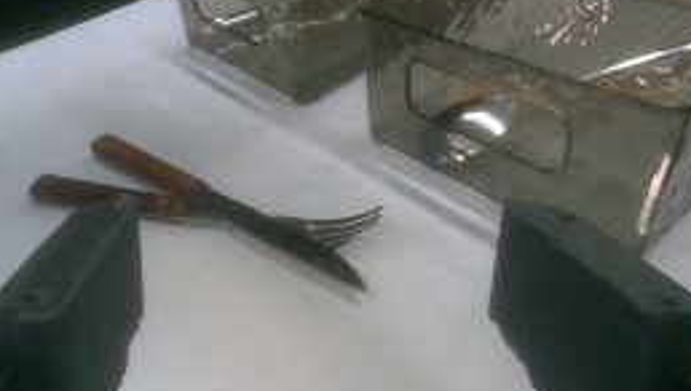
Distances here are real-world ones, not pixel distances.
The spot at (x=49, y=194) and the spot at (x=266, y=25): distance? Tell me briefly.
Just about 16.3 cm.
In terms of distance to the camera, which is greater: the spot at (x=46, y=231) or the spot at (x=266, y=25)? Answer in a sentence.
The spot at (x=266, y=25) is the more distant one.
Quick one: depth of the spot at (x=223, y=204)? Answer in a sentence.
It's roughly 28.9 cm from the lens.
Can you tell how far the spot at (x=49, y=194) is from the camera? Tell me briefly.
30.8 cm or so.
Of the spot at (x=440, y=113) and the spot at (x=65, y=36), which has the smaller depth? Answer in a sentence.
That would be the spot at (x=440, y=113).
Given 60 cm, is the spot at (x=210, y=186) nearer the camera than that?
Yes
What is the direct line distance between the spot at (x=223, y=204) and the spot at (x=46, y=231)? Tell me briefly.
Around 10.0 cm, point to point.
